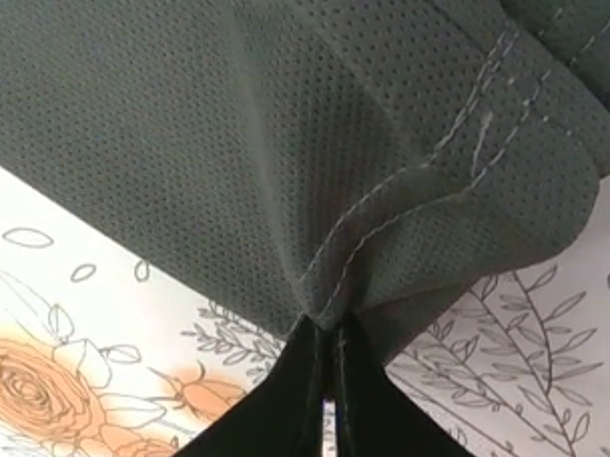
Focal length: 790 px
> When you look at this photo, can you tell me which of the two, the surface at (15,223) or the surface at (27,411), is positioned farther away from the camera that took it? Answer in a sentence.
I think the surface at (27,411).
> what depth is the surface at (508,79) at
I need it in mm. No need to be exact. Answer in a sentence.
That's 108 mm.
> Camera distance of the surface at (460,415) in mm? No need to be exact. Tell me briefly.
157 mm, roughly.
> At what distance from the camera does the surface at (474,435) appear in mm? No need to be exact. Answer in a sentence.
It's 160 mm away.
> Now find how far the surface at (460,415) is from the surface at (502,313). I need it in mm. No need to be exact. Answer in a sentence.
It comes to 31 mm.
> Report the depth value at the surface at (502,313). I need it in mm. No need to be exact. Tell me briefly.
Close to 137 mm.
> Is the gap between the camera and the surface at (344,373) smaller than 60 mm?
no
